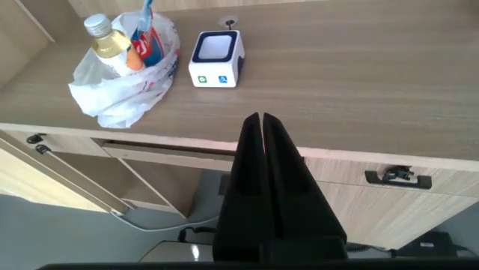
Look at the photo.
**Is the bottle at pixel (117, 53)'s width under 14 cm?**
Yes

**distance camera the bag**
46.5 cm

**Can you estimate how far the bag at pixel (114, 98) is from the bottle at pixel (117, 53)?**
8.3 cm

